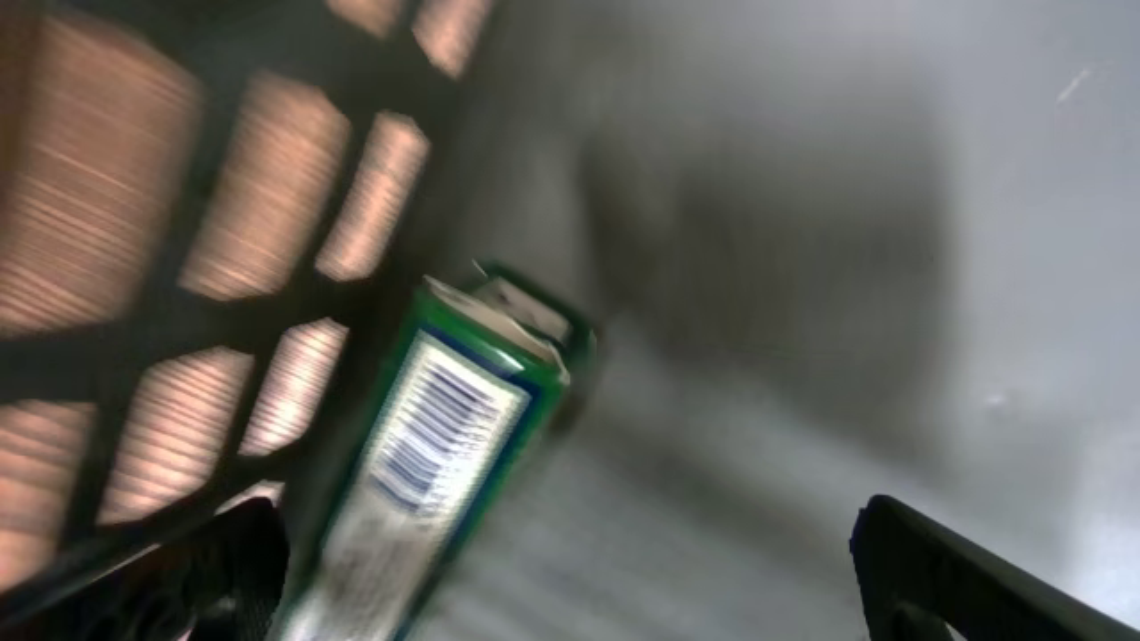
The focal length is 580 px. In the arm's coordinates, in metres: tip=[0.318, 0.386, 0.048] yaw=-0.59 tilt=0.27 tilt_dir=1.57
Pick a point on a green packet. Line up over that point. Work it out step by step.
Green packet: at (485, 364)
Where the gripper would land: (589, 446)
Offset right in the picture ≈ -0.013 m
Offset up in the picture ≈ 0.029 m
Picture right, in the arm's axes = (cos(yaw), sin(yaw)) = (cos(-0.59), sin(-0.59)) = (0.831, -0.556)
Picture up, in the arm's axes = (-sin(yaw), cos(yaw)) = (0.556, 0.831)
Move = offset right × picture right + offset up × picture up = -0.013 × (0.831, -0.556) + 0.029 × (0.556, 0.831) = (0.005, 0.031) m
New position = tip + move = (0.318, 0.386) + (0.005, 0.031) = (0.323, 0.417) m
Distance to move = √(0.005² + 0.031²) = 0.031 m
Lined up to begin with (within 0.02 m)? 0.031 ≥ 0.02, so no
